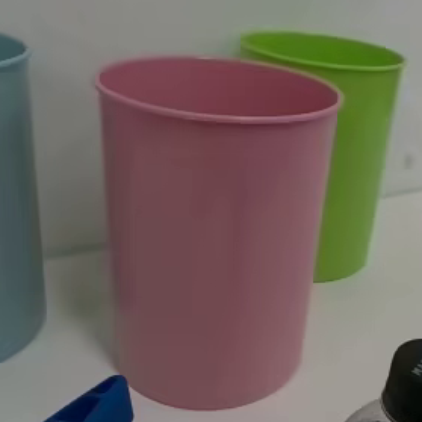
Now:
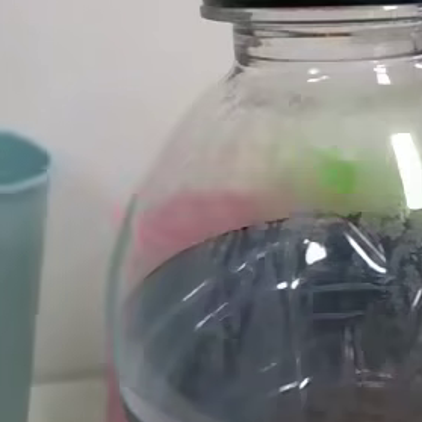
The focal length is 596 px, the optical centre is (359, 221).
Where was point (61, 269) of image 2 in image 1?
[46, 147]
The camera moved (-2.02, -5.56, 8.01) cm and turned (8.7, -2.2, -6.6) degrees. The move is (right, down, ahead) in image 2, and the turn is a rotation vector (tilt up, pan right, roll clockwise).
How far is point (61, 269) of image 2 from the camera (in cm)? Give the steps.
In image 1: (46, 147)
Lens distortion: small
With the camera's turn undone = (46, 147) rotated by (-8.7, 2.2, 6.6) degrees = (83, 205)
Disparity in y = 205 - 269 = -64 px
Pixels from centre = 205 - 221 = -16 px
Depth = (focal length * move down - pixels from centre * move ahead) / disparity = (596 * (-5.56) - (-16) * 8.01) / (-64) = (-3313.76 - (-128.16)) / (-64) = -3185.6 / (-64) = 49.8 cm
